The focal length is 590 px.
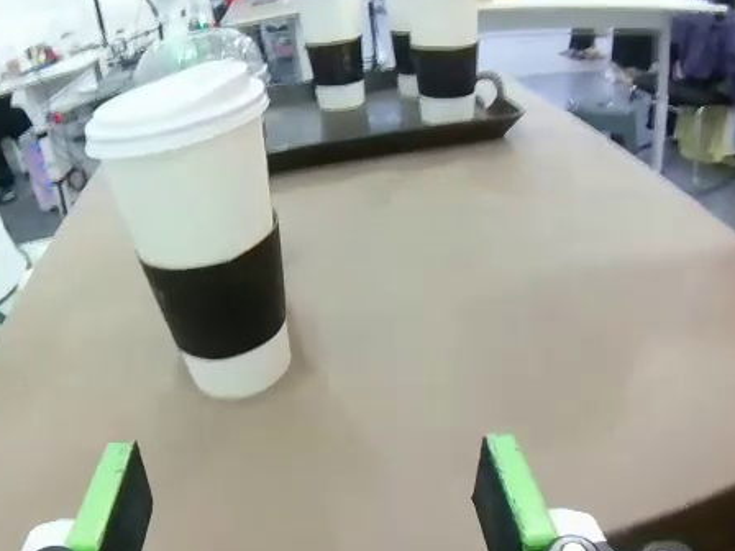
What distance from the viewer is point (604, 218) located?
0.458m

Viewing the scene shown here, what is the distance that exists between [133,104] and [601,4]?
1.949 m

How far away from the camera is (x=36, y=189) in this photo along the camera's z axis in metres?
2.925

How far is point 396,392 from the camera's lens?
31.6 cm

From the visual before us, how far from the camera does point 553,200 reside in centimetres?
49.3

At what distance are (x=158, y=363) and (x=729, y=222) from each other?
8.081 ft

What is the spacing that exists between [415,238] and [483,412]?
0.629 ft

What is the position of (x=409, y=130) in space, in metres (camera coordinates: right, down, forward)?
(0.044, -0.148, 0.594)

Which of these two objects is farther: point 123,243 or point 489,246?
point 123,243

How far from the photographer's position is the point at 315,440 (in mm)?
291

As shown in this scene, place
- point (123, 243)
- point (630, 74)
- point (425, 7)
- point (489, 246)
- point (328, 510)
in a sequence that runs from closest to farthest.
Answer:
1. point (328, 510)
2. point (489, 246)
3. point (123, 243)
4. point (425, 7)
5. point (630, 74)

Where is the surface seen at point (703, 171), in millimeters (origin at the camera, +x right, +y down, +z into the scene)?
(1681, -518, 2610)

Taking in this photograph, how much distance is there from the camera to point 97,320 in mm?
408

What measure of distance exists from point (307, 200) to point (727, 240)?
0.368 metres

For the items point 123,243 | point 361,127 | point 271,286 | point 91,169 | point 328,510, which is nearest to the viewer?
point 328,510

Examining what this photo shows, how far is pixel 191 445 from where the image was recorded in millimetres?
294

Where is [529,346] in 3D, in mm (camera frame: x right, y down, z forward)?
(95, 41, 337)

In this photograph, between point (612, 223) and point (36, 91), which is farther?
point (36, 91)

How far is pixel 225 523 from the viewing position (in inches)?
9.82

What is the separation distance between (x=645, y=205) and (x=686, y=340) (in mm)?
185

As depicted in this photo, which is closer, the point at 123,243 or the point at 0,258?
the point at 123,243

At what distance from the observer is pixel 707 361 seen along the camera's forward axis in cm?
30.3

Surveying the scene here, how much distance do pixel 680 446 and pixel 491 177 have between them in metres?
0.336
